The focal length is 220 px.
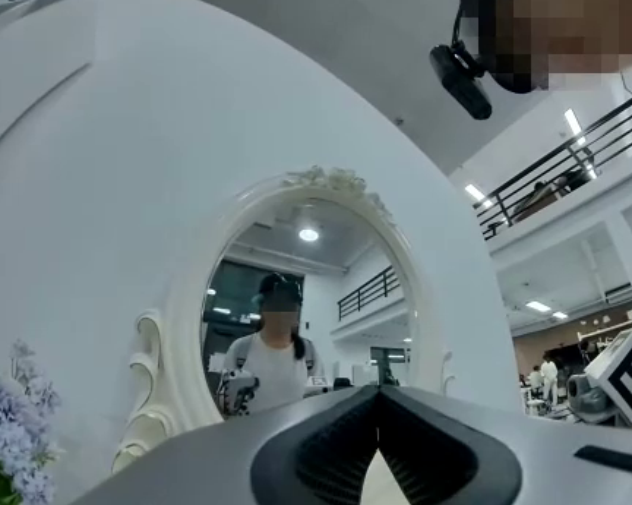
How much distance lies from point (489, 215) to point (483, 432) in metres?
3.94

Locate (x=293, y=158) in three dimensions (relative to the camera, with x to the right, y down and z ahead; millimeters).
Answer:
(-64, -240, 565)

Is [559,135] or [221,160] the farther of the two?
[559,135]

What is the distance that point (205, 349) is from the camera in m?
0.32

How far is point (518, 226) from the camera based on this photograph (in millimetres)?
2131

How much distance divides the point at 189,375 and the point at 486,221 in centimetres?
385.2

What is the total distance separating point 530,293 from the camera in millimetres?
3006

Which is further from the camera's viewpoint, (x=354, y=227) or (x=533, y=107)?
(x=533, y=107)

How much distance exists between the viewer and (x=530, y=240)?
1.98m

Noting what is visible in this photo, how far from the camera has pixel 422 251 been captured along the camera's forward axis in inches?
23.81

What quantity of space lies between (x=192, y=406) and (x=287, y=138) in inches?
24.63

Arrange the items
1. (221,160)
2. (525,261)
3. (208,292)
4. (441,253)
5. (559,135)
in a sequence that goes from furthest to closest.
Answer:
(559,135)
(525,261)
(441,253)
(221,160)
(208,292)

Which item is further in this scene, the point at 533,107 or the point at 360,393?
the point at 533,107

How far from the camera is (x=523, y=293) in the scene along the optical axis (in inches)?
119.40

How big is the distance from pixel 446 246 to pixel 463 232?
9.72 inches

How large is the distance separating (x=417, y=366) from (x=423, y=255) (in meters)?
0.32

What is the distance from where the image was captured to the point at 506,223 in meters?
2.51

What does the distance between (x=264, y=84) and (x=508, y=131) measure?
475.7 centimetres

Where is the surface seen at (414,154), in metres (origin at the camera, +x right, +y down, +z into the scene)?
(0.478, -0.515, 1.009)

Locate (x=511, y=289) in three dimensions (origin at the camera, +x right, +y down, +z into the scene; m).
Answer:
(3.524, 0.620, 2.982)

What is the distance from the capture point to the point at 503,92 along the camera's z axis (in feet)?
8.30

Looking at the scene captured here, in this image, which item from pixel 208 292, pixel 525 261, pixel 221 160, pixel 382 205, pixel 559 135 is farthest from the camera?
pixel 559 135

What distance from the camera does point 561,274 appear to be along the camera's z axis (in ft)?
7.40
